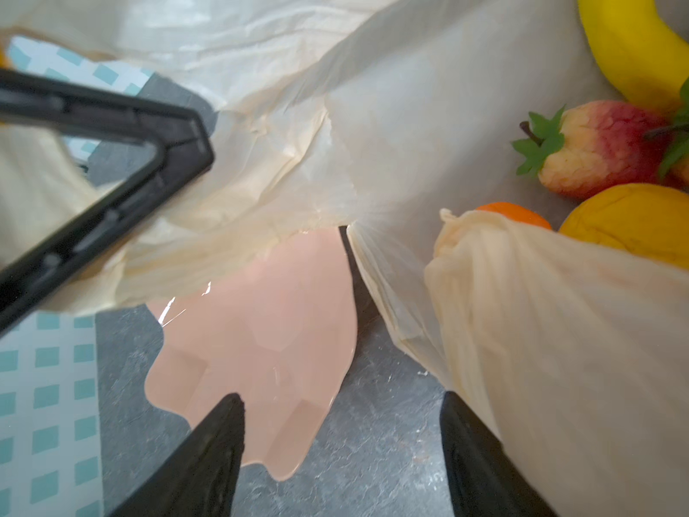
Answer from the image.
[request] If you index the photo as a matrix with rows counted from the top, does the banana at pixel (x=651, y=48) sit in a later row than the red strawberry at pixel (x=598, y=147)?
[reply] No.
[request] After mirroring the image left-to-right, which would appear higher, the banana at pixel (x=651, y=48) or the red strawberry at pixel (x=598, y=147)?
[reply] The banana.
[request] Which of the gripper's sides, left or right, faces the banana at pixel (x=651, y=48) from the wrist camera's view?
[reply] Right.
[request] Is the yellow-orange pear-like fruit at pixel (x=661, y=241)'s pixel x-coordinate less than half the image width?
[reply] No.
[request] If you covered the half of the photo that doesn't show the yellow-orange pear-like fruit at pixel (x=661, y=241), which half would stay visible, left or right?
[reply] Right.
